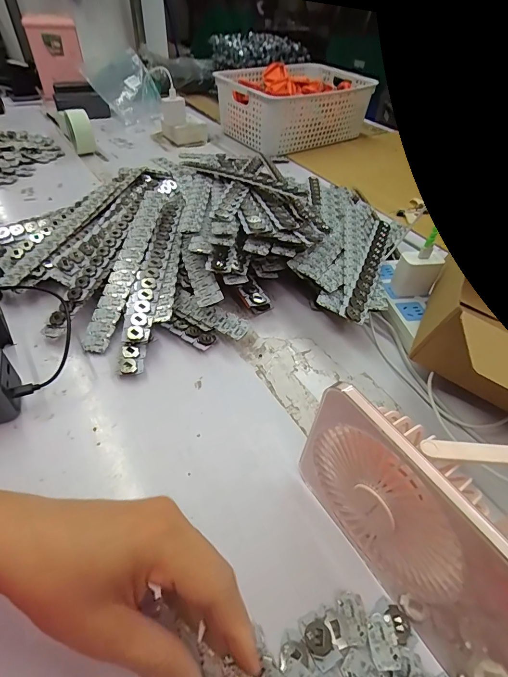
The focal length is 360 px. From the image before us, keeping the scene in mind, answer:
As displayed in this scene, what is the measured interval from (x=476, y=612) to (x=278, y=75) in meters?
1.058

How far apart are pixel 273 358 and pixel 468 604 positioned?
266 mm

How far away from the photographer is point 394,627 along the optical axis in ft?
0.807

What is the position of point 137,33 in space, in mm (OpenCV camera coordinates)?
(-353, -927, 1104)

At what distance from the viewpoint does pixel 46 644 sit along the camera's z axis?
0.758 feet

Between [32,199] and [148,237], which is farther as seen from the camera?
[32,199]

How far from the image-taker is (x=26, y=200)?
25.87 inches

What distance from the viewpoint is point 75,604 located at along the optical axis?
6.69 inches

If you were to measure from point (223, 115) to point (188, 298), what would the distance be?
67.1cm

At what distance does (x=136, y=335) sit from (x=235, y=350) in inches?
4.40

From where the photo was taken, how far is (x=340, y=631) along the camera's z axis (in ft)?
0.805

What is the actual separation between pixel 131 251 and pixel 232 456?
29.1cm

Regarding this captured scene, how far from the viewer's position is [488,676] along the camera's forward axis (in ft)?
0.732

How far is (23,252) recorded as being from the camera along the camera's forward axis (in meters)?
0.482

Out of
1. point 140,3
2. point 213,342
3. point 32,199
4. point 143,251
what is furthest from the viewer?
point 140,3

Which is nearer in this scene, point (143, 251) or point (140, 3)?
point (143, 251)

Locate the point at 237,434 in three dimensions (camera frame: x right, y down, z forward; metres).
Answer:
(-0.016, 0.093, 0.354)

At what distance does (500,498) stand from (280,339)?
25.6cm

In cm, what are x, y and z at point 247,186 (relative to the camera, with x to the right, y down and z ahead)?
(-0.9, -21.8, 52.0)

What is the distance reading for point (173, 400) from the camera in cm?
37.0

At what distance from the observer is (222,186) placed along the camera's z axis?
541 mm

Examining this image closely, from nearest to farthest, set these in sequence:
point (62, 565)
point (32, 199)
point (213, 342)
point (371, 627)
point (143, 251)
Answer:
point (62, 565) → point (371, 627) → point (213, 342) → point (143, 251) → point (32, 199)

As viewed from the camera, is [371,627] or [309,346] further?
[309,346]
